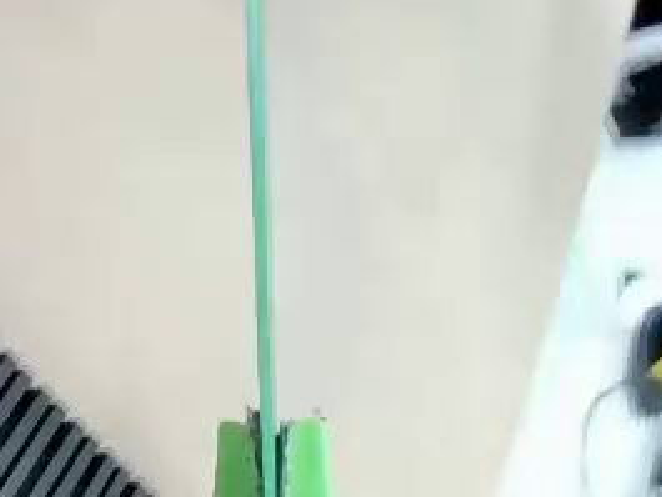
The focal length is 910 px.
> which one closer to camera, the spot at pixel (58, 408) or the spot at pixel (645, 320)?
The spot at pixel (58, 408).
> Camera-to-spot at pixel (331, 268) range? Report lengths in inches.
16.0 in.
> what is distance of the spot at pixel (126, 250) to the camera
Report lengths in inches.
12.5 in.
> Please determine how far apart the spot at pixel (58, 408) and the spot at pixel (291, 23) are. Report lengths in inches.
8.7 in.
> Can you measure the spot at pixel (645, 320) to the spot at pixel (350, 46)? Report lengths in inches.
28.6 in.
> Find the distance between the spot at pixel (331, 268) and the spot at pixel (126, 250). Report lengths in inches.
4.6 in.
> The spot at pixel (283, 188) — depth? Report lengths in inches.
15.3 in.
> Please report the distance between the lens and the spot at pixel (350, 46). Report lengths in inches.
17.5 in.
